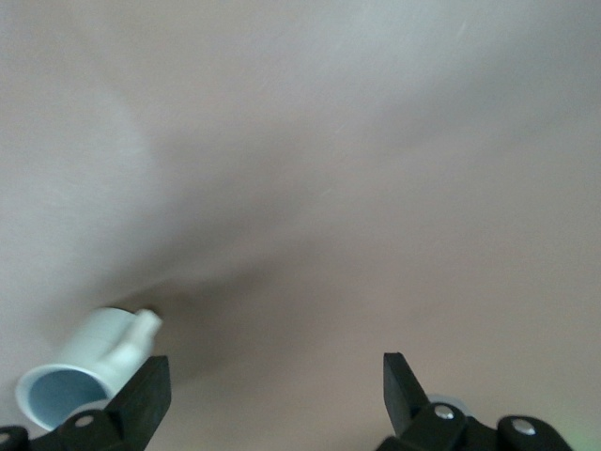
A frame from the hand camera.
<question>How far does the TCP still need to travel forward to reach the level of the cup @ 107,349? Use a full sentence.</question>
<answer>The along-axis distance from the fingertips to the cup @ 107,349 works out to 159 millimetres.</answer>
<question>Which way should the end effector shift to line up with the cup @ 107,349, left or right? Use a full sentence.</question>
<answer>For alignment with the cup @ 107,349, the direction of travel is left.</answer>
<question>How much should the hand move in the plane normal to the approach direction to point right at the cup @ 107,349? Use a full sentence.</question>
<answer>The sideways and vertical offset from the gripper's axis to the cup @ 107,349 is 165 millimetres to the left and 71 millimetres down.</answer>
